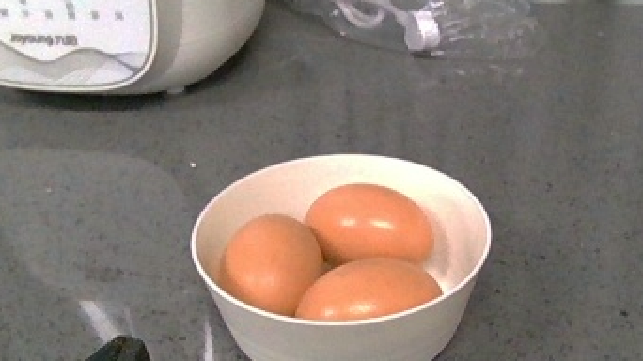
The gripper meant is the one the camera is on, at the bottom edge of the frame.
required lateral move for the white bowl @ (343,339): left
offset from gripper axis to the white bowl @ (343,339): left by 2.1 centimetres, then down by 10.6 centimetres
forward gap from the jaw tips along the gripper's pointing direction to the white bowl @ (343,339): 12.4 centimetres
